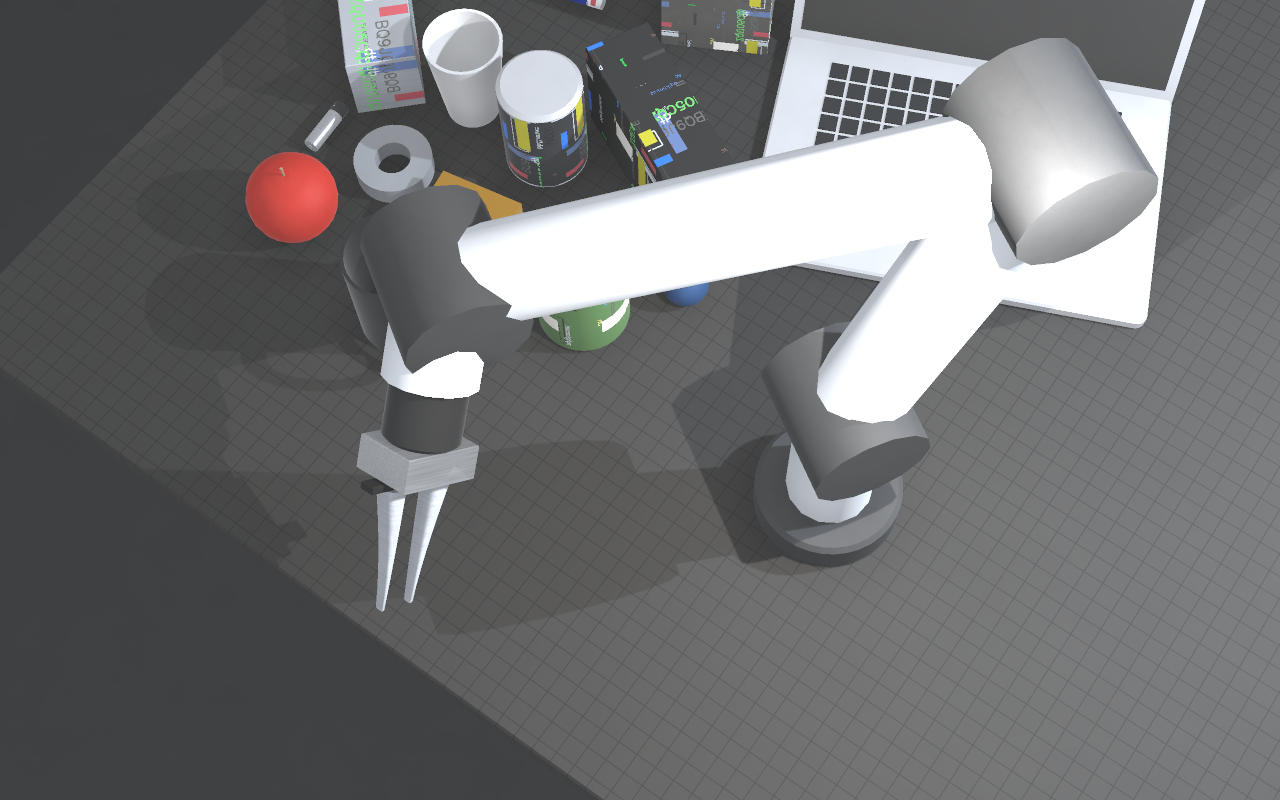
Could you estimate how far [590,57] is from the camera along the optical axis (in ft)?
4.884

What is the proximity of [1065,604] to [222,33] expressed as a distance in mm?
1811

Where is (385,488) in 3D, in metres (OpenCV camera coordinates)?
(-0.175, 0.061, 1.202)

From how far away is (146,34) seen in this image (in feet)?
8.913

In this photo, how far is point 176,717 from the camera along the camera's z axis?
2.260 metres

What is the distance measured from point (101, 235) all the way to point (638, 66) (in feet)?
1.633

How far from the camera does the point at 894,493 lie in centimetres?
138.9

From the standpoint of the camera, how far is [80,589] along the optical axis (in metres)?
2.336

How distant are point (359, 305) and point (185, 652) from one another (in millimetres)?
1030

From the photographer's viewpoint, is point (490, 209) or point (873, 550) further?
point (490, 209)

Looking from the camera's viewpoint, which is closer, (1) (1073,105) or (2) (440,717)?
(1) (1073,105)

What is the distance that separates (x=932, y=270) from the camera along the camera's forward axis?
1.090m

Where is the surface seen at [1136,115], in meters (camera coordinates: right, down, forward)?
(0.444, -0.255, 1.562)

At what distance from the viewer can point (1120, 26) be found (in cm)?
153.0

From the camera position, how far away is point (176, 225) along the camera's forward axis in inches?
60.82

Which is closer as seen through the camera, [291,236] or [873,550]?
[873,550]

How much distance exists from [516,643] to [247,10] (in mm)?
1656
